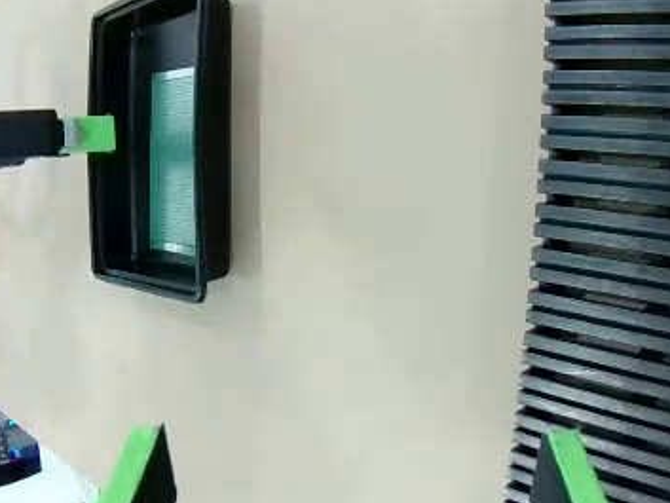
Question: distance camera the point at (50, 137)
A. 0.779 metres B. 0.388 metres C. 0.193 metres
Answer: B.

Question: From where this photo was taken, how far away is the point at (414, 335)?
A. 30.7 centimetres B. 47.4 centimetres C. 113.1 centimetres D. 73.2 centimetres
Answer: A.

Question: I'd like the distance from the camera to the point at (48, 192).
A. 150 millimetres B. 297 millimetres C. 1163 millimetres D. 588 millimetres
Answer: D.

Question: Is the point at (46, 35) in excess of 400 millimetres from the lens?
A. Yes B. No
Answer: A.

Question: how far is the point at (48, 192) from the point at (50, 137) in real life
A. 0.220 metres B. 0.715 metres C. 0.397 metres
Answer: A.

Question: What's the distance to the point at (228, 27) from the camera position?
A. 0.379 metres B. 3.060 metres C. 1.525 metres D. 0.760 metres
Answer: A.

